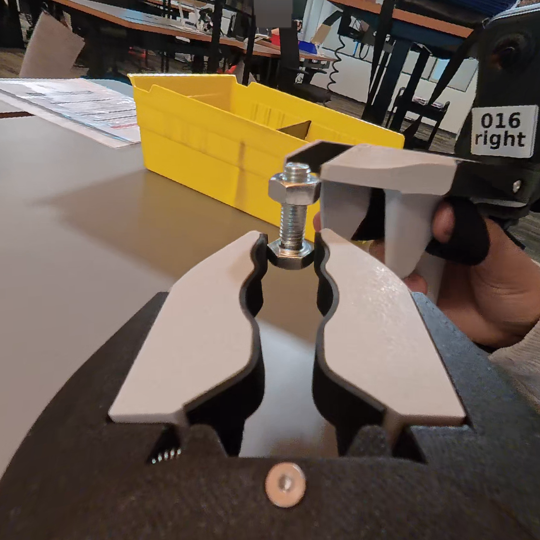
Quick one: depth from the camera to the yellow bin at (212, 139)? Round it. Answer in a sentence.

The estimated depth of the yellow bin at (212, 139) from the camera is 35 cm.

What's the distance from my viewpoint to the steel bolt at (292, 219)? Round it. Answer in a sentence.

The steel bolt at (292, 219) has a depth from the camera of 12 cm.

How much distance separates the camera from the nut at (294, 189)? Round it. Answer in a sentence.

From the lens, the nut at (294, 189) is about 11 cm away.

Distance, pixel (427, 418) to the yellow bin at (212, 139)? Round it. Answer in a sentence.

distance from pixel (427, 418) to the yellow bin at (212, 139) is roughly 34 cm

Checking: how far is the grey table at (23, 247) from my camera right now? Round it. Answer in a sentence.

The estimated depth of the grey table at (23, 247) from the camera is 27 cm.

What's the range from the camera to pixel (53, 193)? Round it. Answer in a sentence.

The depth of pixel (53, 193) is 34 cm.

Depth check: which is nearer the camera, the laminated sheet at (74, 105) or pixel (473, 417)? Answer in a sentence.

Between the laminated sheet at (74, 105) and pixel (473, 417), the lens is nearest to pixel (473, 417).

